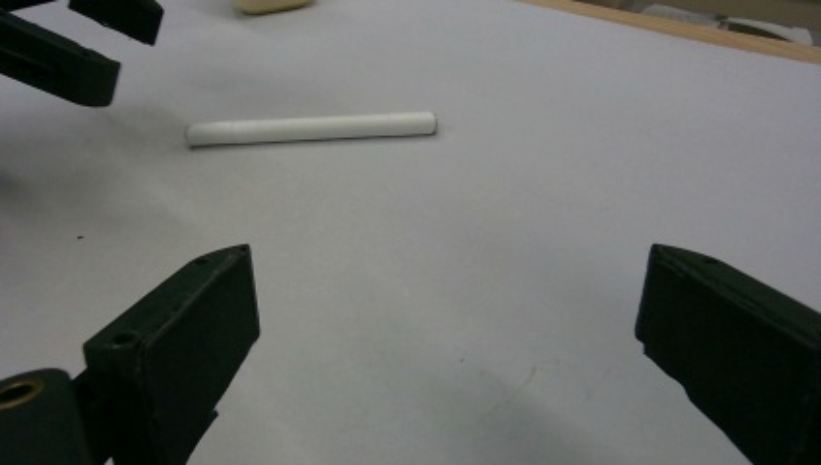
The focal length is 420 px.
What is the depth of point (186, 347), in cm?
6.5
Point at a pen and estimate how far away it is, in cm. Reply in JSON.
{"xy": [312, 126], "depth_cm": 24.4}
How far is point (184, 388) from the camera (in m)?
0.065
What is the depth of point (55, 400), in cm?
5.2
